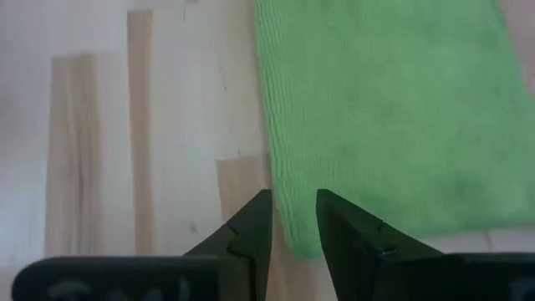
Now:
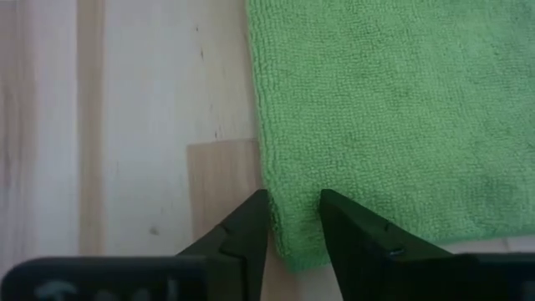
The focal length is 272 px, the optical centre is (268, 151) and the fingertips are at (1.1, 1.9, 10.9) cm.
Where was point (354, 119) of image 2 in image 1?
[346, 134]
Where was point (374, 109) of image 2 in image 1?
[363, 126]
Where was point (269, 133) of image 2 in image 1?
[277, 147]
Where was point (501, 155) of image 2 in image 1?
[472, 159]
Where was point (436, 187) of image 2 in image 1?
[417, 188]
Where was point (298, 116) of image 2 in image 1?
[301, 133]
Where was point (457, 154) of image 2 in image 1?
[435, 159]
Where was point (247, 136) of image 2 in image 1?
[264, 152]
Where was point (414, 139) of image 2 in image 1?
[397, 149]
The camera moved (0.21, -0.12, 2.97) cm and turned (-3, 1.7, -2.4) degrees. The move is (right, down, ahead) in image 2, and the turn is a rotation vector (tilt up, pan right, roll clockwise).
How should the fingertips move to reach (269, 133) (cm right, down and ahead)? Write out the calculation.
Same point in image 1: (277, 147)
Lens distortion: small
With the camera's turn undone = (277, 147) rotated by (3, -1.7, 2.4) degrees = (269, 133)
Shift in x = 269 - 269 = 0 px, too small to triangulate
Depth: about 11.6 cm
Right of the camera = (x - centre x) * depth / focal length = (269 - 268) * 11.6 / 272 = 0.0 cm
Down from the camera = (y - centre y) * depth / focal length = (133 - 151) * 11.6 / 272 = -0.8 cm
Offset = (right, down, depth) - fingertips = (0.0, -0.8, 11.6) - (1.1, 1.9, 10.9) = (-1.1, -2.7, 0.7) cm
Between the fingers? no
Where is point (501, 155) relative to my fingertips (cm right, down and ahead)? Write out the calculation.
Same point in image 1: (472, 159)
Lens distortion: small
With the camera's turn undone = (472, 159) rotated by (3, -1.7, 2.4) degrees = (459, 153)
Shift in x = 459 - 501 = -42 px
Pixels from centre = 459 - 268 = 191 px
Depth = (focal length * move right - pixels from centre * move ahead) / shift = (272 * 0.21 - 191 * 2.97) / (-42) = (57.12 - 567.27) / (-42) = -510.15 / (-42) = 12.1 cm
Right of the camera = (x - centre x) * depth / focal length = (501 - 268) * 12.1 / 272 = 10.4 cm
Down from the camera = (y - centre y) * depth / focal length = (155 - 151) * 12.1 / 272 = 0.2 cm
Offset = (right, down, depth) - fingertips = (10.4, 0.2, 12.1) - (1.1, 1.9, 10.9) = (9.3, -1.7, 1.2) cm
Between the fingers? no
